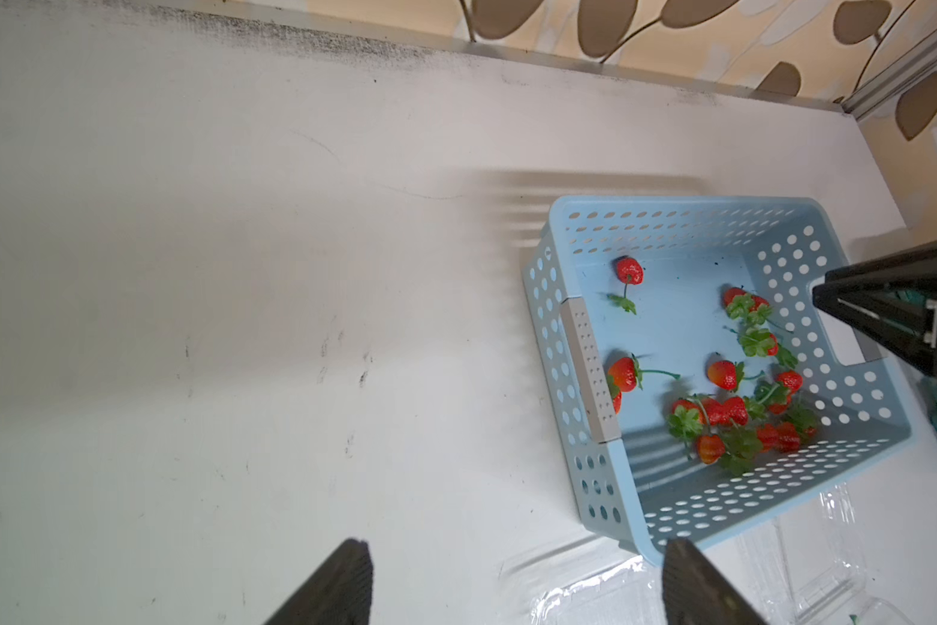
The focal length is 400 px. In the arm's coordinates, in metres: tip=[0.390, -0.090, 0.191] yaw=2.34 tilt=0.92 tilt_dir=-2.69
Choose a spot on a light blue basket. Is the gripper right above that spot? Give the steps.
Light blue basket: at (705, 244)
Where the gripper would land: (409, 526)
Offset right in the picture ≈ 0.254 m
Offset up in the picture ≈ 0.230 m
Picture right, in the arm's axes = (cos(yaw), sin(yaw)) = (cos(2.34), sin(2.34)) = (-0.696, 0.718)
Picture up, in the arm's axes = (-sin(yaw), cos(yaw)) = (-0.718, -0.696)
Move = offset right × picture right + offset up × picture up = 0.254 × (-0.696, 0.718) + 0.230 × (-0.718, -0.696) = (-0.342, 0.022) m
New position = tip + move = (0.390, -0.090) + (-0.342, 0.022) = (0.048, -0.068) m
Distance to move = √((-0.342)² + 0.022²) = 0.343 m
Lined up (within 0.02 m)? 0.343 ≥ 0.02, so no
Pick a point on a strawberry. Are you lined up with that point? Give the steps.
Strawberry: at (725, 373)
Where the gripper would land: (409, 526)
Offset right in the picture ≈ 0.265 m
Offset up in the picture ≈ 0.114 m
Picture right, in the arm's axes = (cos(yaw), sin(yaw)) = (cos(2.34), sin(2.34)) = (-0.696, 0.718)
Picture up, in the arm's axes = (-sin(yaw), cos(yaw)) = (-0.718, -0.696)
Move = offset right × picture right + offset up × picture up = 0.265 × (-0.696, 0.718) + 0.114 × (-0.718, -0.696) = (-0.266, 0.111) m
New position = tip + move = (0.390, -0.090) + (-0.266, 0.111) = (0.124, 0.021) m
Distance to move = √((-0.266)² + 0.111²) = 0.288 m
Lined up (within 0.02 m)? 0.288 ≥ 0.02, so no
